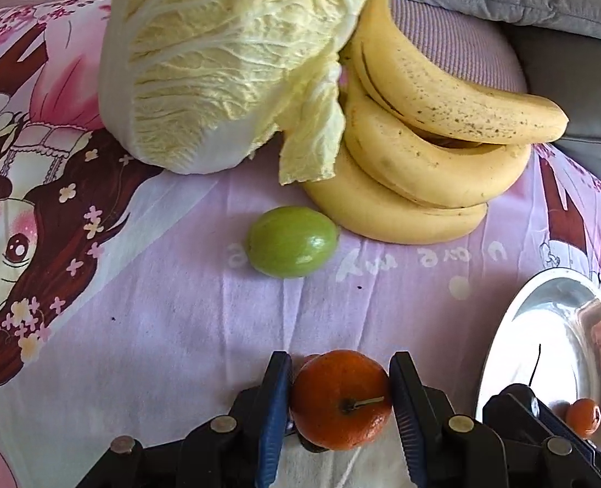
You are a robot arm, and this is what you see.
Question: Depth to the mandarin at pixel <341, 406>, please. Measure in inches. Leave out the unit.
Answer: 4.0

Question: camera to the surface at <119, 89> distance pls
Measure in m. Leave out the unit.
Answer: 0.121

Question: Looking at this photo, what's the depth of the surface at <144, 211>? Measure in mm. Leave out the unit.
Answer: 189

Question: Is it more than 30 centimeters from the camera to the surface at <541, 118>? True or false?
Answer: false

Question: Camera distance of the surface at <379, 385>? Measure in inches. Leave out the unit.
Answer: 4.2

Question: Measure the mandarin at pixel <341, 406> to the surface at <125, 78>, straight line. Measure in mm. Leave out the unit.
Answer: 150

